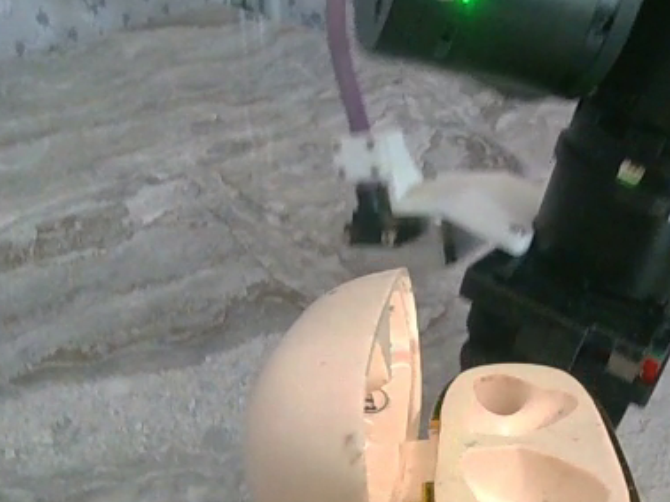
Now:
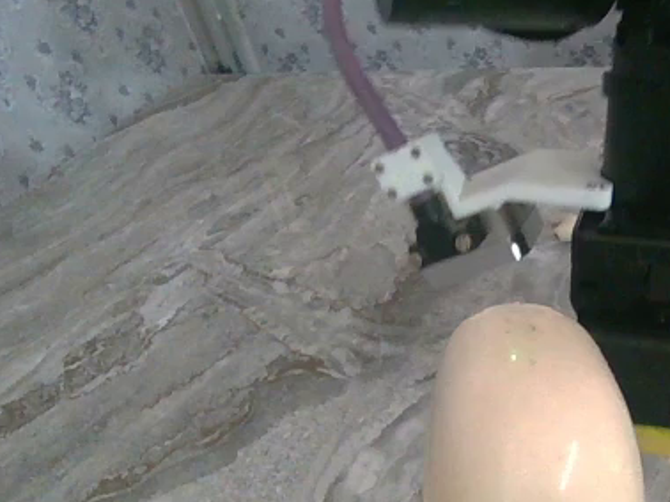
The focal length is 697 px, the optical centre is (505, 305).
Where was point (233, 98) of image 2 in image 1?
[252, 36]
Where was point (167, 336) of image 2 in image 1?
[150, 233]
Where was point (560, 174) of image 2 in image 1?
moved
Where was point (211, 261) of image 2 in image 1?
[207, 178]
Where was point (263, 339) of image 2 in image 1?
[248, 262]
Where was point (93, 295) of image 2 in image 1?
[79, 175]
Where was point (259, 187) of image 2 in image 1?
[267, 124]
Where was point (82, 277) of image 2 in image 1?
[70, 156]
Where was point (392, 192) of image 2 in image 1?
moved
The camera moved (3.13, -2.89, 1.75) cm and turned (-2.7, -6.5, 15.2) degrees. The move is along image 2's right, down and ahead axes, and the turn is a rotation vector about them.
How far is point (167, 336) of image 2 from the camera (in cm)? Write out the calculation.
In image 1: (150, 233)
Lens distortion: small
Corrected for the turn = (150, 233) rotated by (2.7, 6.5, -15.2) degrees = (233, 286)
Parallax in x = 233 - 167 = 66 px
Pixels from centre = 233 - 505 = -272 px
Depth = (focal length * move right - pixels from centre * move ahead) / parallax = (697 * 3.13 - (-272) * 1.75) / 66 = (2181.61 - (-476)) / 66 = 2657.61 / 66 = 40.3 cm
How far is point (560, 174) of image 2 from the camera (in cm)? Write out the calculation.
In image 1: it moved, so can't triangulate
Estimated depth: about 20.9 cm
